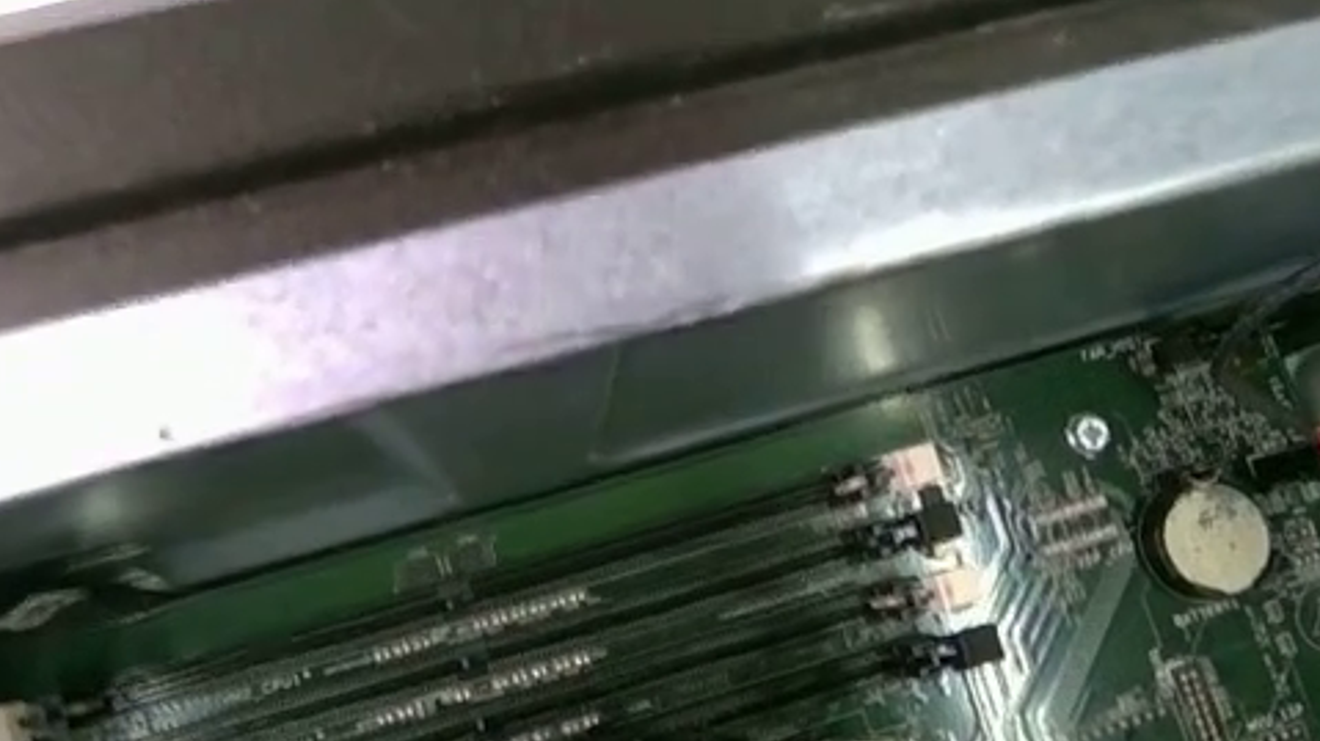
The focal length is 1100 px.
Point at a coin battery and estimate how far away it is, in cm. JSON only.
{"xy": [1213, 535], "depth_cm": 19.4}
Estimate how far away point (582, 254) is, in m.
0.045
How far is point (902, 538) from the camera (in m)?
0.184
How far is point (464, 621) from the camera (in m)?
0.184
